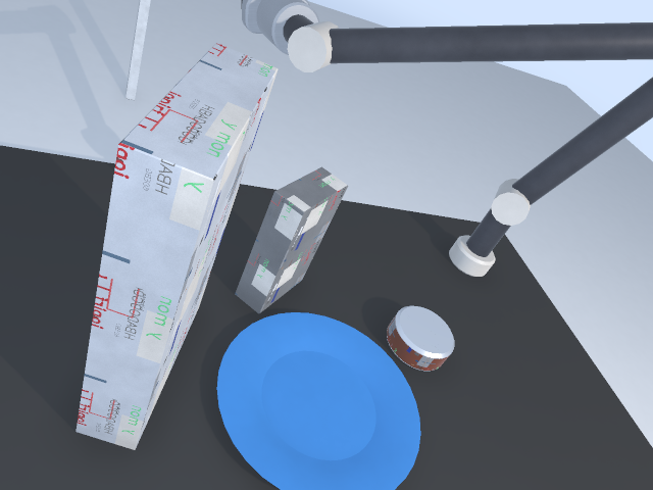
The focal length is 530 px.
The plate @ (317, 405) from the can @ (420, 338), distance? About 168 millimeters
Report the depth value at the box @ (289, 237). About 564 millimeters
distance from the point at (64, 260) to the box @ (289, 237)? About 257 millimeters
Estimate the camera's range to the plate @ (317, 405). About 568 millimeters
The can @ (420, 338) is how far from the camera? About 661 millimeters
